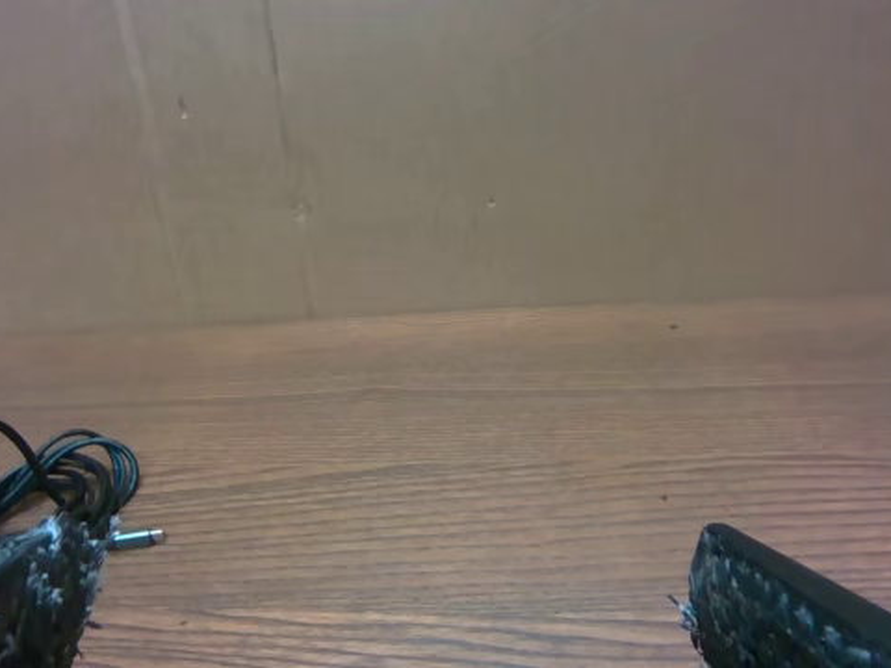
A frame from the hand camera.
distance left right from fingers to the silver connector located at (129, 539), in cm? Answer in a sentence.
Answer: The left/right gap between the gripper fingers and the silver connector located at (129, 539) measures 16.8 cm to the left.
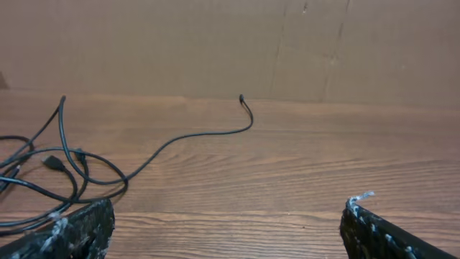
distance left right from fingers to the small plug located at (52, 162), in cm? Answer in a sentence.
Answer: The left/right gap between the gripper fingers and the small plug located at (52, 162) measures 27.1 cm to the left.
